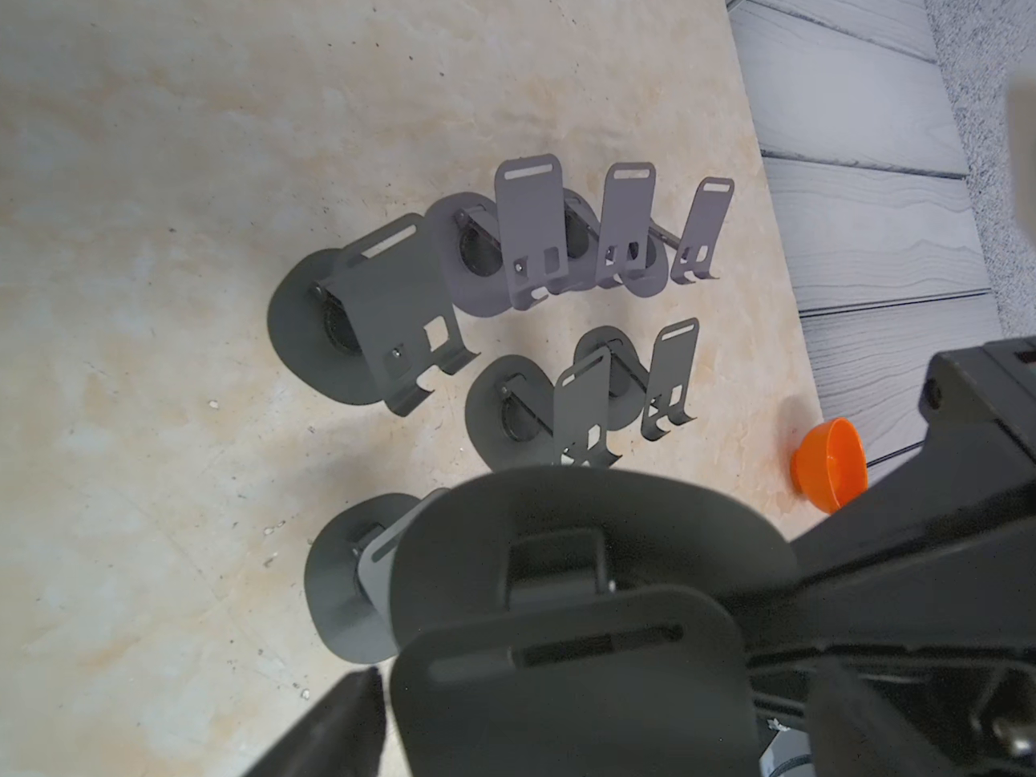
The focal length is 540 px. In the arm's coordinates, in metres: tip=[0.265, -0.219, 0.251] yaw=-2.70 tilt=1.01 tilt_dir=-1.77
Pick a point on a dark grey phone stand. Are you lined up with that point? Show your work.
Dark grey phone stand: pixel (360, 304)
Where the gripper would land if lowered straight down: (246, 599)
Gap right in the image ≈ 0.012 m
Gap up in the image ≈ 0.124 m
Image right, in the arm's axes = (cos(yaw), sin(yaw)) = (cos(-2.70), sin(-2.70)) = (-0.904, -0.427)
Image up, in the arm's axes = (-sin(yaw), cos(yaw)) = (0.427, -0.904)
Move = gap right * image right + gap up * image up = 0.012 * (-0.904, -0.427) + 0.124 * (0.427, -0.904) = (0.042, -0.117) m
Goal = tip + move = (0.265, -0.219) + (0.042, -0.117) = (0.307, -0.336) m
Distance to move = sqrt(0.042^2 + (-0.117)^2) = 0.124 m
Lined up (within 0.02 m)? 0.124 >= 0.02, so no
